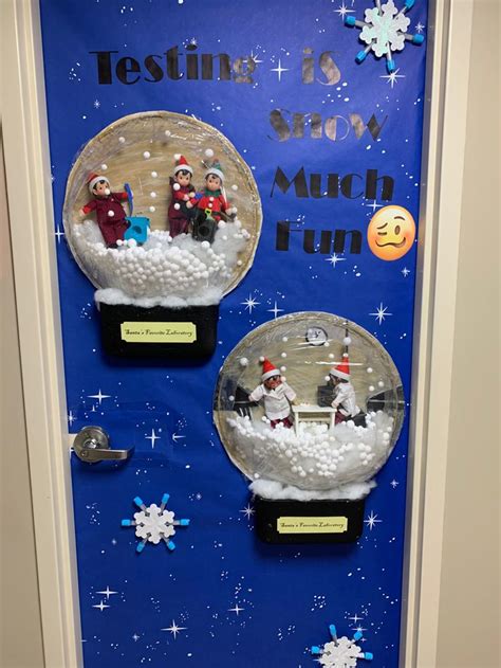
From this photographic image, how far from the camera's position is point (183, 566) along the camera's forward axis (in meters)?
0.96

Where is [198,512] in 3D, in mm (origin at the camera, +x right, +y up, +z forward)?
(-107, -366, 944)

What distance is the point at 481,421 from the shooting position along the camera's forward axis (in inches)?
35.7

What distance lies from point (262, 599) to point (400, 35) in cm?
112

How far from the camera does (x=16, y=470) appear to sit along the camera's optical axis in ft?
3.01

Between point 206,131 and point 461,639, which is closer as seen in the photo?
point 206,131

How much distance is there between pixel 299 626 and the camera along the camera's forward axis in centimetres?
99

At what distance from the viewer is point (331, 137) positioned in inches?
33.1

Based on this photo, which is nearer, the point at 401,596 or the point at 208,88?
the point at 208,88

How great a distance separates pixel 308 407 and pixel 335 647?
1.79 ft

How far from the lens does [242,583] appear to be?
97 centimetres

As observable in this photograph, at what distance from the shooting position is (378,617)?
3.24ft

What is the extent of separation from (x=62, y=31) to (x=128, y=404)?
0.68m

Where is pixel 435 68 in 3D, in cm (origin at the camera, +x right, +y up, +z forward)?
(32, 46, 79)

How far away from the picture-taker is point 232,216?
0.85 meters

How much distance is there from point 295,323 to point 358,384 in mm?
175

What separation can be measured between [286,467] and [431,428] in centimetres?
29

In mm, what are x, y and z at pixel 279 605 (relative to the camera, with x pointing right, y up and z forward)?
(62, -575, 979)

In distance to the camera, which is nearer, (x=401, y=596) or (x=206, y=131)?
(x=206, y=131)

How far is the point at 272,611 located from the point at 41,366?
0.70m

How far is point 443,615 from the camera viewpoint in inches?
38.3
